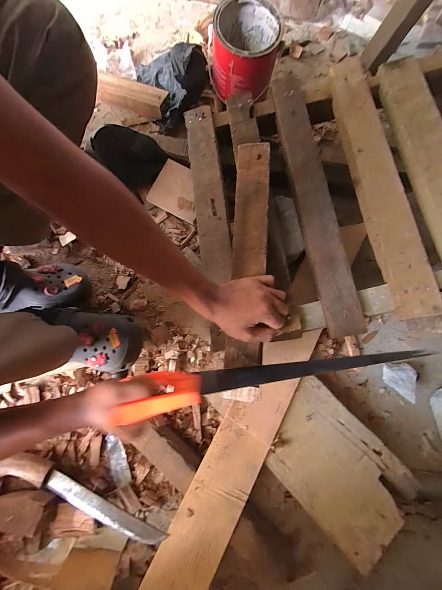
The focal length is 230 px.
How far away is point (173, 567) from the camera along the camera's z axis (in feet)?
1.262

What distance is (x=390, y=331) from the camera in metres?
0.530

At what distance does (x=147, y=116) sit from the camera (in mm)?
613

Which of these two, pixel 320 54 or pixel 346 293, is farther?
pixel 320 54

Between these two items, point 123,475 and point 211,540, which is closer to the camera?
point 211,540

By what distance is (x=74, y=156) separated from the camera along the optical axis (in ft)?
0.677

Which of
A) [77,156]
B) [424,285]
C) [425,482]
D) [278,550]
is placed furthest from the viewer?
[425,482]

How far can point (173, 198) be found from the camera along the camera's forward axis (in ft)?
1.807

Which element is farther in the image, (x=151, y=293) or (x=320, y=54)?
(x=320, y=54)

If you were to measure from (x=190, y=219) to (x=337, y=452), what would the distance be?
57.4 cm

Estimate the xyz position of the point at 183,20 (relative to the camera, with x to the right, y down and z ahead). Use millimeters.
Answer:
(-117, -863, 729)

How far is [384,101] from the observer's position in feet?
1.497

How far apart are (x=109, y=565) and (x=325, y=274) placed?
0.635m

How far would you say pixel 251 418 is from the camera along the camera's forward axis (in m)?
0.444

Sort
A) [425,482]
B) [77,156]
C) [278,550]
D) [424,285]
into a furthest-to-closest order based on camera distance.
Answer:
[425,482], [278,550], [424,285], [77,156]

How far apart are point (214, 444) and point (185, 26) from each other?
114.7 cm

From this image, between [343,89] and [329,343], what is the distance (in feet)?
1.697

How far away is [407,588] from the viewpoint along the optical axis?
0.432m

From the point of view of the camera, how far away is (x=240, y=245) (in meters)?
0.405

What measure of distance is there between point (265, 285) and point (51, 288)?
0.421 meters

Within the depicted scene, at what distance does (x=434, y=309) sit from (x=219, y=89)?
68.1 centimetres

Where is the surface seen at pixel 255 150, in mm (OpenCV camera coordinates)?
(64, -268, 432)

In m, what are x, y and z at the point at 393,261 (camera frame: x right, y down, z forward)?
(0.284, -0.054, 0.382)
